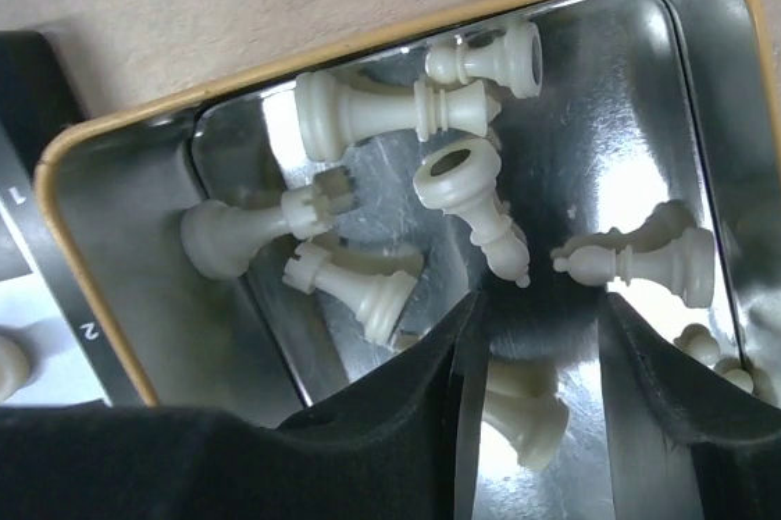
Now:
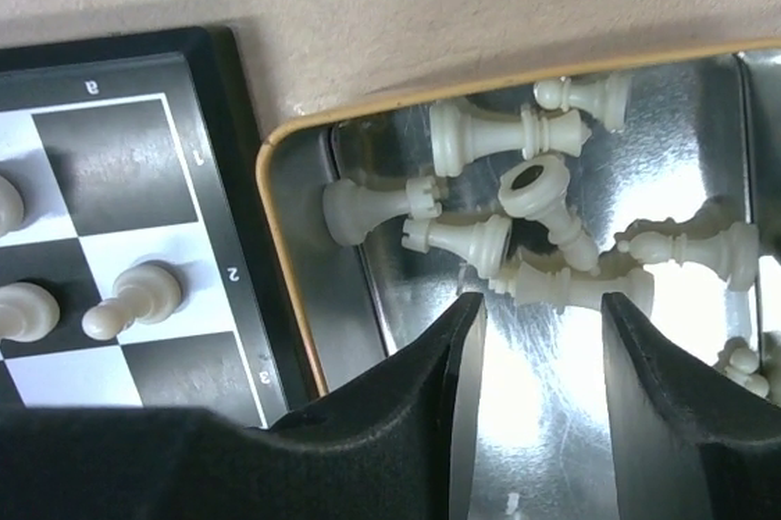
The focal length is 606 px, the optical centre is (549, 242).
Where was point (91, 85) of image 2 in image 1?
out of view
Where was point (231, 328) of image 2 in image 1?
[100, 396]
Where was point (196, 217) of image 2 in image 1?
[29, 268]
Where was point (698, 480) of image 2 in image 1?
on the gripper
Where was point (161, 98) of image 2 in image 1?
out of view
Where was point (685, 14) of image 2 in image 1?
out of view
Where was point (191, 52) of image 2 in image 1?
out of view
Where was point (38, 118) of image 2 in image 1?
out of view
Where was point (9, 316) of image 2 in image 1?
out of view
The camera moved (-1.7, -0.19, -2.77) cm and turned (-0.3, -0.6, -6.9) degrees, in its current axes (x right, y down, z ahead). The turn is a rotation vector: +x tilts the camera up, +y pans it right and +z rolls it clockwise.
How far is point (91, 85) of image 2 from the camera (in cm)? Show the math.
In image 1: out of view, so can't triangulate
Depth: about 14.3 cm
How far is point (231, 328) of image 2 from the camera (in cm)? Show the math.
In image 1: (100, 396)
Lens distortion: small
Without the rotation = (100, 396) rotated by (0.3, 0.6, 6.9) degrees = (95, 337)
Parallax in x = 95 - 231 = -136 px
Pixels from centre = 95 - 549 = -454 px
Depth = (focal length * move right - pixels from centre * move ahead) / parallax = (606 * (-1.7) - (-454) * (-2.77)) / (-136) = (-1030.2 - 1257.58) / (-136) = -2287.78 / (-136) = 16.8 cm
